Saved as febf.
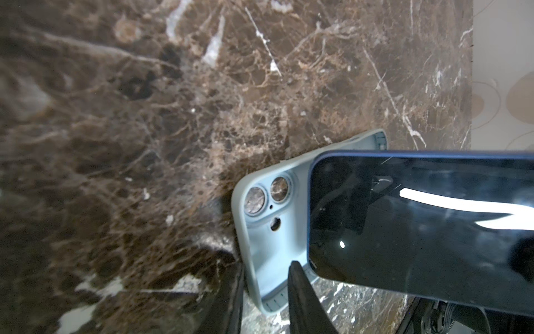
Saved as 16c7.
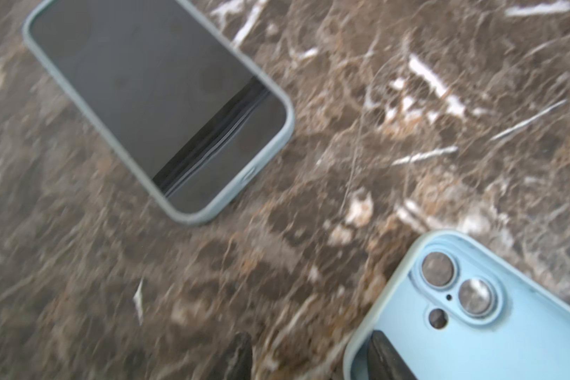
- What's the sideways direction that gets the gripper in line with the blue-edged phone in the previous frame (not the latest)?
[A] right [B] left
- A
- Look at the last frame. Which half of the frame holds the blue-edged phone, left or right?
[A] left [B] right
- A
